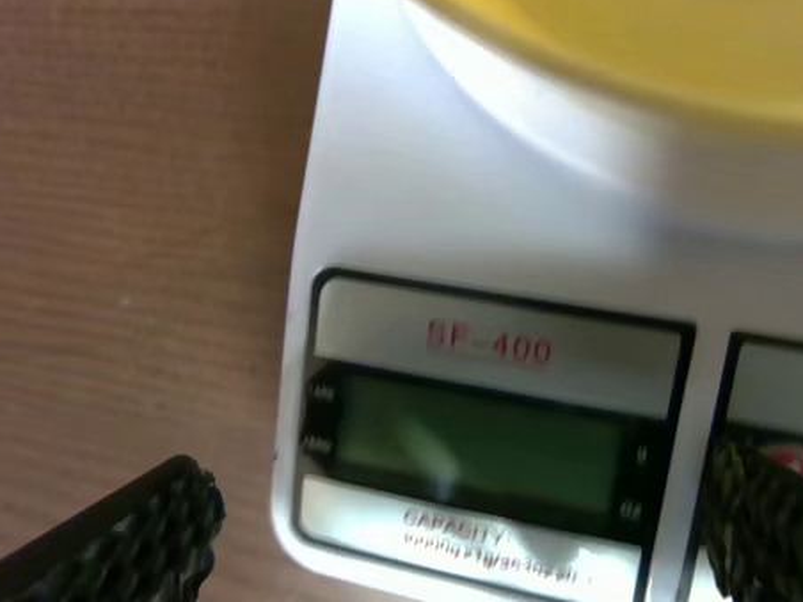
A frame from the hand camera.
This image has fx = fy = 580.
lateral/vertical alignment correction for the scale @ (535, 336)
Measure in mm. Go 14 millimetres to the right and 19 millimetres up.
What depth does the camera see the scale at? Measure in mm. It's 101 millimetres away.
